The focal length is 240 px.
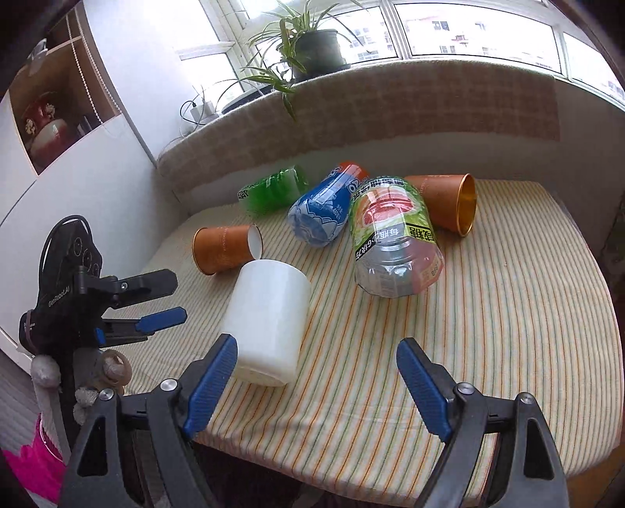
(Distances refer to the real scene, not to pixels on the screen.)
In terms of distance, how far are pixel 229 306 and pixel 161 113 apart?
2.343 feet

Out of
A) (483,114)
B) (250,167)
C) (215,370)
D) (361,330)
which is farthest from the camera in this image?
(250,167)

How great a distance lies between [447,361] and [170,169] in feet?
2.337

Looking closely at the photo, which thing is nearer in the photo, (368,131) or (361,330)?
(361,330)

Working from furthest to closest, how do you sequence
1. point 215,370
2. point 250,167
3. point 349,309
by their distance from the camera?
1. point 250,167
2. point 349,309
3. point 215,370

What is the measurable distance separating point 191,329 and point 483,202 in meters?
0.445

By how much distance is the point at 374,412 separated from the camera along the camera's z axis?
6.39 inches

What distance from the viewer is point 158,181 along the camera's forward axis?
547 mm

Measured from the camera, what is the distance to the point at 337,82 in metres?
0.310

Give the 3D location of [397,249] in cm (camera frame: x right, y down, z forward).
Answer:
(6.5, -1.6, 18.0)

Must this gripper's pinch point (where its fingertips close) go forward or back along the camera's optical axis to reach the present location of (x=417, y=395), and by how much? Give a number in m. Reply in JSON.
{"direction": "back", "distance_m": 0.047}

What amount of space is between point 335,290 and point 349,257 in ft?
0.162

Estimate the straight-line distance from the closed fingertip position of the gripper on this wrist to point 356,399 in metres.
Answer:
0.089

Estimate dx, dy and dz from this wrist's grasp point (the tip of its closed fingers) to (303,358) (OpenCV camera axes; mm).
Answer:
(-12, 46, 87)

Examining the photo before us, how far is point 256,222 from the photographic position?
1.368 feet

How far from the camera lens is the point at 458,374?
0.514 feet

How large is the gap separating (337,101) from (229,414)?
1.541ft

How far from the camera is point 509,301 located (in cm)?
17.5

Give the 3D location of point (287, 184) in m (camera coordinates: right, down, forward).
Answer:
(-0.045, -0.139, 0.371)

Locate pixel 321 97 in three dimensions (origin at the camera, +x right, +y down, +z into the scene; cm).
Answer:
(1.2, -29.8, 33.8)

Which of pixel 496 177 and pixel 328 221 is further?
pixel 496 177

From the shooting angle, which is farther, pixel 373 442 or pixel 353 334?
pixel 353 334

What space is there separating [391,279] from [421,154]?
0.303 meters

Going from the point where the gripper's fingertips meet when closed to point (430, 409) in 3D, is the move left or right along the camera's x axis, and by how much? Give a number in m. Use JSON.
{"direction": "right", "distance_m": 0.041}

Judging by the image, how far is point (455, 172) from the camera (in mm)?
369

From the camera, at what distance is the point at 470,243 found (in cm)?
23.7

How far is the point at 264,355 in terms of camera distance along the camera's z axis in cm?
16.6
